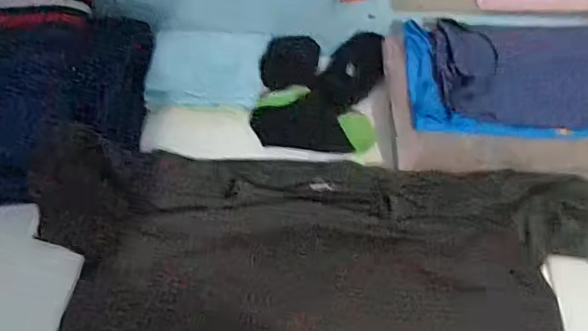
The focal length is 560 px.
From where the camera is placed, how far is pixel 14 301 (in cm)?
74.0

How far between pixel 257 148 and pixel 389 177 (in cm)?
17.9

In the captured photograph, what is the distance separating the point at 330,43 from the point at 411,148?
9.59 inches

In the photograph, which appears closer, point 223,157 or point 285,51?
point 223,157

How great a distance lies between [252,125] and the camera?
0.76 m

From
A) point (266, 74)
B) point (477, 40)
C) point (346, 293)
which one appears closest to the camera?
point (346, 293)

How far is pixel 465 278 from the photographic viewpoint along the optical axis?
61.7 cm

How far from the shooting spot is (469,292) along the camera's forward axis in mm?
609

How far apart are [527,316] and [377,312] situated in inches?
6.16

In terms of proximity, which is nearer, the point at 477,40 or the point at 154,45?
the point at 477,40

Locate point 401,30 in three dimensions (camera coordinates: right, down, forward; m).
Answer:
(0.150, -0.189, 0.771)

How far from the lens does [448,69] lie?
68.3cm

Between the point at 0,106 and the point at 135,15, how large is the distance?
0.21 meters

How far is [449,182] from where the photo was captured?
660 millimetres

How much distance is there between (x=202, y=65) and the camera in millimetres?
797

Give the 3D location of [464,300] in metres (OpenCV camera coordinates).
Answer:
(0.185, 0.146, 0.607)

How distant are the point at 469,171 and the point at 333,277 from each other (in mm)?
203

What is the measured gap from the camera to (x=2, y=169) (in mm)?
735

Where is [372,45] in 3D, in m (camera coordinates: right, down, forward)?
(0.117, -0.178, 0.822)

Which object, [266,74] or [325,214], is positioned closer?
[325,214]

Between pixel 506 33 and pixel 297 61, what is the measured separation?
0.943 ft

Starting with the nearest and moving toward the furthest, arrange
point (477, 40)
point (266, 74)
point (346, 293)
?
point (346, 293)
point (477, 40)
point (266, 74)

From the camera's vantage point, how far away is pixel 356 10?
820 mm
